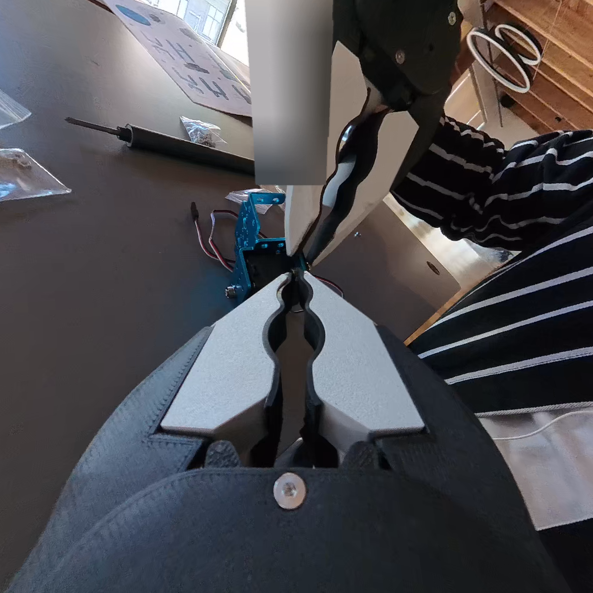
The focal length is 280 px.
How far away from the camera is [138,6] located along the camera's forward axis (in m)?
0.461

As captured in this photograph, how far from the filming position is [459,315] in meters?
0.267

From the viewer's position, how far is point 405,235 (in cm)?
57.4

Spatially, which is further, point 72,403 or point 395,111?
point 395,111

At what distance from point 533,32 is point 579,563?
23.644ft

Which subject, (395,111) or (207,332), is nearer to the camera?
(207,332)

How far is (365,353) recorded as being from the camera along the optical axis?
0.084m

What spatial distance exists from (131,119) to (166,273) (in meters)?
0.182

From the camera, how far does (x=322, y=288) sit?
11.7 cm

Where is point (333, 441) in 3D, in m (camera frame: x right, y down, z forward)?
(0.010, 0.039, 0.072)

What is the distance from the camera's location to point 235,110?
423mm

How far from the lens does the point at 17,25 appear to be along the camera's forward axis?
0.243m

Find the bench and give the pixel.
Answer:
(76, 273)

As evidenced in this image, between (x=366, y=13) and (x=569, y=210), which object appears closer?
(x=366, y=13)

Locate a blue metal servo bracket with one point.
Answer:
[245,241]

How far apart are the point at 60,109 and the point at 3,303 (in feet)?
0.583

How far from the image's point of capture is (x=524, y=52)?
3.490m

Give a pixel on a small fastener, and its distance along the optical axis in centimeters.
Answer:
(293, 271), 13.1 centimeters

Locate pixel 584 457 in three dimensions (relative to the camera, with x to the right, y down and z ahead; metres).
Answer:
(0.162, 0.091, 0.152)

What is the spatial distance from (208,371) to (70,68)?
32.9cm
